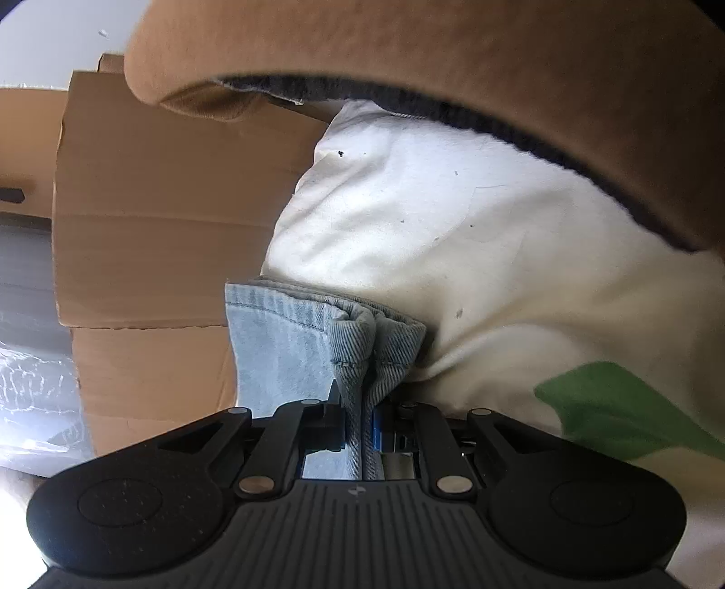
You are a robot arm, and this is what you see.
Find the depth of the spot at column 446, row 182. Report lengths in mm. 116 millimeters
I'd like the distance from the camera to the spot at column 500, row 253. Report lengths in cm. 9.7 centimeters
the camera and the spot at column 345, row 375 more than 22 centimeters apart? No
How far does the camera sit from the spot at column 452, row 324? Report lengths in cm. 11.0 centimeters
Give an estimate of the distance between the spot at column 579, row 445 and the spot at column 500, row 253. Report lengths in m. 0.061 meters
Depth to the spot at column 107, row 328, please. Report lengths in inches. 10.2 inches
